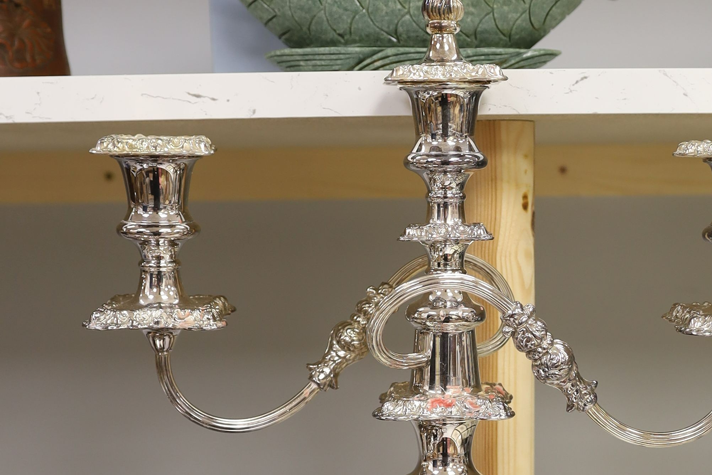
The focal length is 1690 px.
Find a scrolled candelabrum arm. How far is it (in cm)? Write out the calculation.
Location: (319, 372)
Edges: (176, 408), (424, 264)
Size in pixels = sqrt((424 - 176)^2 + (408 - 264)^2) = 287 px
Physical size: about 15.1 cm
Depth = focal length * physical size / size in pixels = 1690 * 15.1 / 287 = 88.9 cm
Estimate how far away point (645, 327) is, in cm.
138.2
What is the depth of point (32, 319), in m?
1.37
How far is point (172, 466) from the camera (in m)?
1.40
